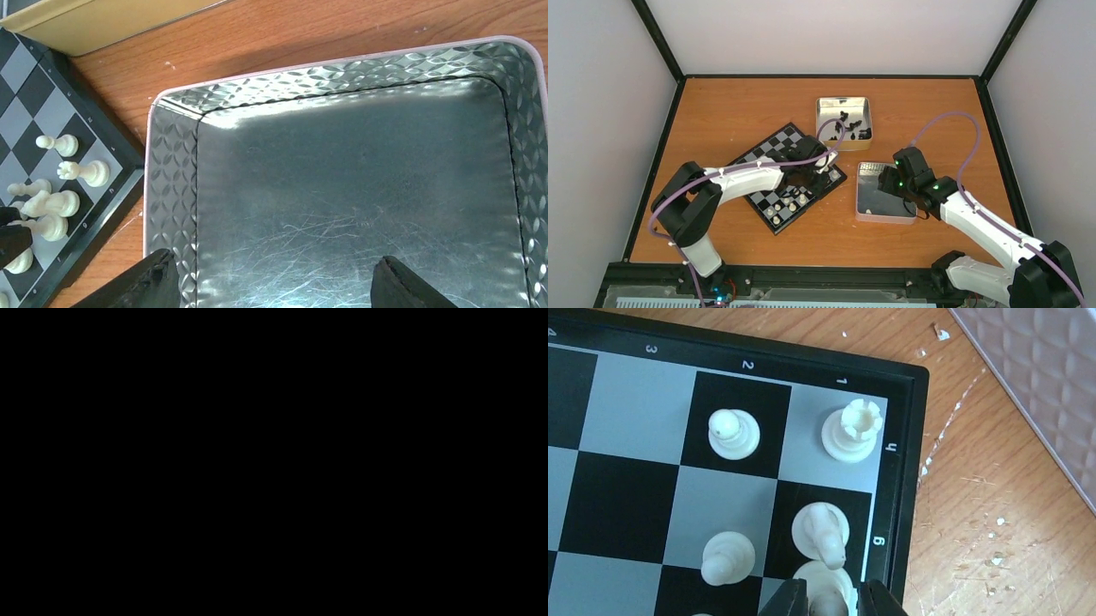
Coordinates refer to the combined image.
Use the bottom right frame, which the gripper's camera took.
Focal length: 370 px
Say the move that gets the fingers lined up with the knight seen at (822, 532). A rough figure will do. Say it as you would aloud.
left by three millimetres / up by eighteen millimetres
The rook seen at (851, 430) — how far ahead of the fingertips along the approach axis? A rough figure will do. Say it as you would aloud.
twenty millimetres
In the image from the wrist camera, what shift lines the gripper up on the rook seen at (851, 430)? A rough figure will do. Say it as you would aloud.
right by four millimetres / up by forty millimetres
